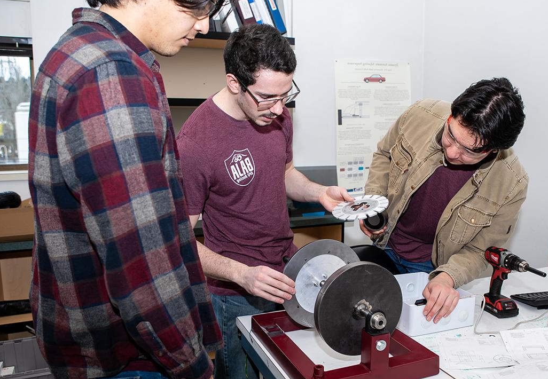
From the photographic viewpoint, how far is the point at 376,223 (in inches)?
71.7

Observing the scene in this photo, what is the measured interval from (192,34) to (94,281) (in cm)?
52

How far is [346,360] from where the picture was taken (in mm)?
1166

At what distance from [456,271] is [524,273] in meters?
0.60

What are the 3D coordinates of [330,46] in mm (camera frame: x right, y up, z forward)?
(407, 1024, 3008)

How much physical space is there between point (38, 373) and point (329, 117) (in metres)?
2.28

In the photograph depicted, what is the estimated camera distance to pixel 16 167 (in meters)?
3.05

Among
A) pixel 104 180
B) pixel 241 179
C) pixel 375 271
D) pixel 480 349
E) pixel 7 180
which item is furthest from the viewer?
pixel 7 180

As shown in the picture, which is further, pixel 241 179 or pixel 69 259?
pixel 241 179

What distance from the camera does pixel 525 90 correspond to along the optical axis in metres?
2.34

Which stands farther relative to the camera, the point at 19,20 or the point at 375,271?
the point at 19,20

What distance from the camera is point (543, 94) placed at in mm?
2233

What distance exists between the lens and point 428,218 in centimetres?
175

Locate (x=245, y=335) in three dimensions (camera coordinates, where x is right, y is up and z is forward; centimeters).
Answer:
(-9, -47, 137)

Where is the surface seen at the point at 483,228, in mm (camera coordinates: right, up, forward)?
(787, -146, 1577)

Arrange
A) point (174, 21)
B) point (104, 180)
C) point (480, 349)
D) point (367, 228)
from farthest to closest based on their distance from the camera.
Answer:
point (367, 228)
point (480, 349)
point (174, 21)
point (104, 180)

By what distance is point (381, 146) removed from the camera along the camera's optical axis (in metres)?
2.02

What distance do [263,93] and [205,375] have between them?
87 centimetres

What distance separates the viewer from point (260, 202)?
1.51m

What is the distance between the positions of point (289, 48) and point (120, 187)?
0.90 metres

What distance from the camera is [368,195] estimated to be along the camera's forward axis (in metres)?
1.78

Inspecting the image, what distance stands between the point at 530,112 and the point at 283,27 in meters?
1.49

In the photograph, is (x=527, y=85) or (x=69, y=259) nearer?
(x=69, y=259)
